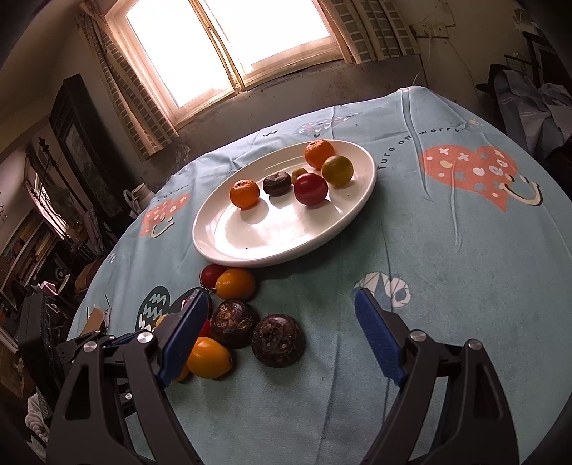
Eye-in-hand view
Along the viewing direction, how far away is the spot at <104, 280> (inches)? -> 14.8 in
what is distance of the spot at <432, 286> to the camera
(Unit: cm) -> 13.0 cm
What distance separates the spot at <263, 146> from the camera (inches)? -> 18.5 in
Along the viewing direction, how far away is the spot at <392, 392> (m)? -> 0.096 m
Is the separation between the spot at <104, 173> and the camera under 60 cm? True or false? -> false
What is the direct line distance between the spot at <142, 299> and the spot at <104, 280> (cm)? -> 22.4 cm
